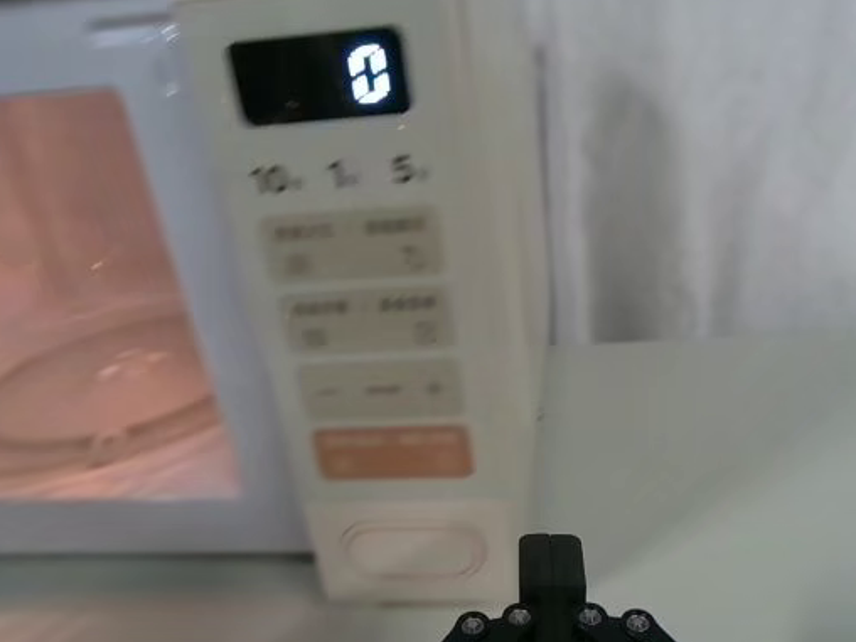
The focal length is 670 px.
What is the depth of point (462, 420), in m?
0.24
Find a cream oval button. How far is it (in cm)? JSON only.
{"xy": [413, 548], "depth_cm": 26.3}
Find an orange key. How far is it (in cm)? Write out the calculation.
Position in the image: (395, 454)
Edge pixels: (316, 454), (471, 450)
Apparent size = √((471 - 316)² + (454 - 450)²) = 155 px
True size ≈ 5.8 cm
Distance from the camera = focal length · true size / apparent size = 670 · 5.8 / 155 = 25.1 cm
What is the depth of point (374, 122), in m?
0.20
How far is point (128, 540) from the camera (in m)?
0.31
